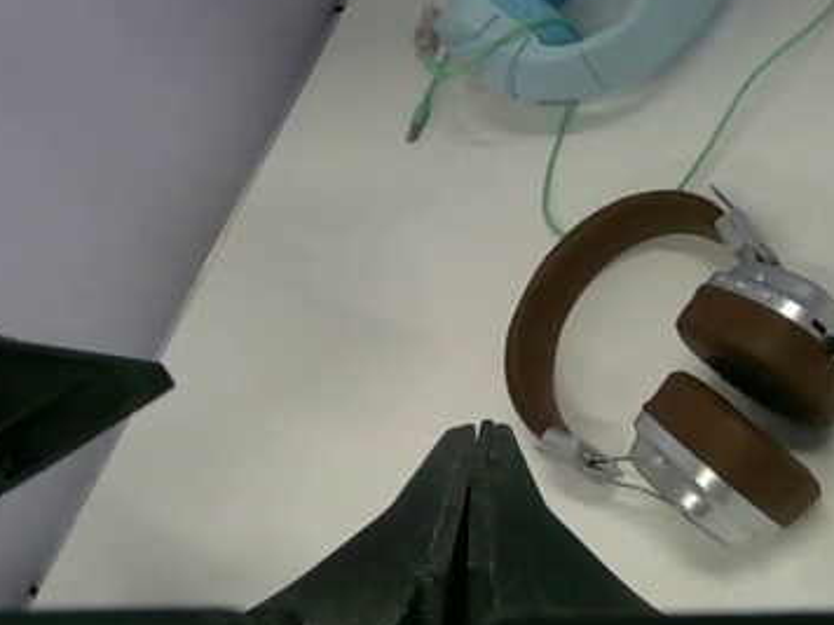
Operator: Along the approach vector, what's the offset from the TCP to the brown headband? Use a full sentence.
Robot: The forward distance from the fingertips along the gripper's pointing direction to the brown headband is 11.4 in.
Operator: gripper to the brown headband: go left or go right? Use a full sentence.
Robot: To bring the tool in line with the brown headband, nudge it right.
